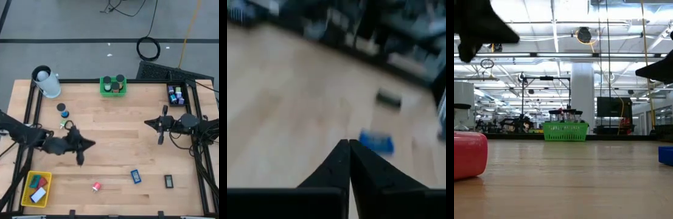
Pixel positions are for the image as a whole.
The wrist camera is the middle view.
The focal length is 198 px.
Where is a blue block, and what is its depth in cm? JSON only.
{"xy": [377, 141], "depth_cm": 36.3}
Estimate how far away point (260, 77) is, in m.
0.407
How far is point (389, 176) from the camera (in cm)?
6.5
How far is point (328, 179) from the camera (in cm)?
6.3
